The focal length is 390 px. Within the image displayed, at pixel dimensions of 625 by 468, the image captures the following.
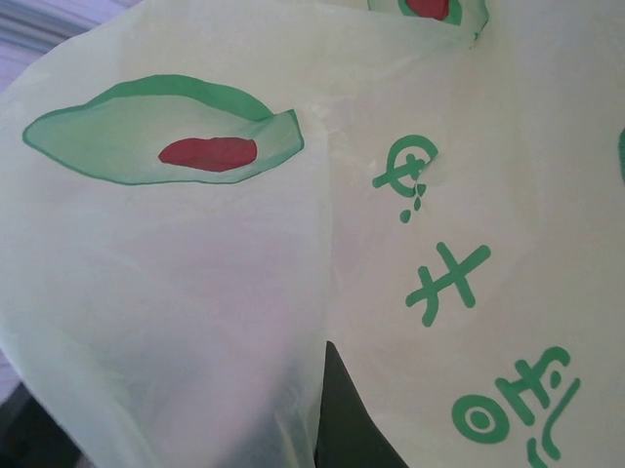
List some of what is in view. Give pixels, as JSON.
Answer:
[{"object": "film", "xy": [196, 293]}]

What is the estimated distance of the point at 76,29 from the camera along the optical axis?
26.99 inches

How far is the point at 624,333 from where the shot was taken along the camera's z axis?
0.581 feet
